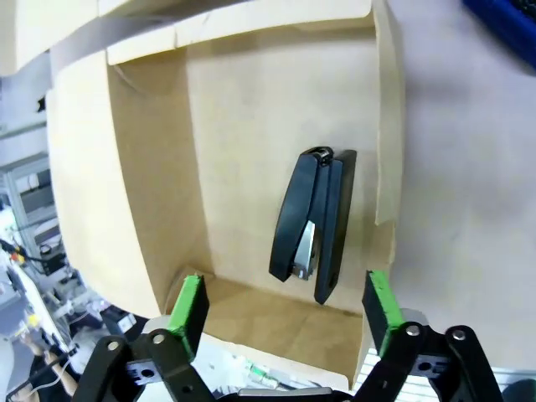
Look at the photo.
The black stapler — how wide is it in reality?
The black stapler: about 5.1 cm.

